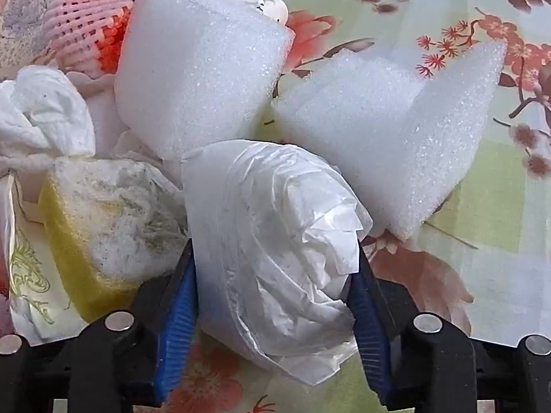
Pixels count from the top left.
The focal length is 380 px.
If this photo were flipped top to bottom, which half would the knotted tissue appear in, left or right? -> left
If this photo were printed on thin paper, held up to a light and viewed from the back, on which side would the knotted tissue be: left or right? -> right
